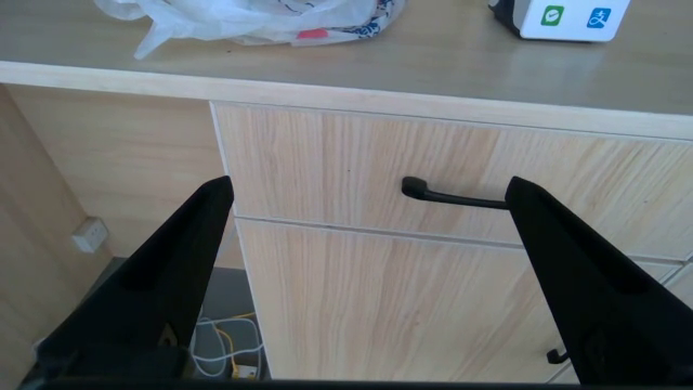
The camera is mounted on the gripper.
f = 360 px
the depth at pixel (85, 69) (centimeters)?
Approximately 27.2 cm.
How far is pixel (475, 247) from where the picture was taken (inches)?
Depth: 14.4 in.
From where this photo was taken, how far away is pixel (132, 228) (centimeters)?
116.4 cm, roughly.
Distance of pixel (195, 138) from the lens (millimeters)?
Approximately 901 mm.
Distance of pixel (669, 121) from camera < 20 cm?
No.
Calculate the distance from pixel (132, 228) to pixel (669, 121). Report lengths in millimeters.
The distance is about 1302 mm.
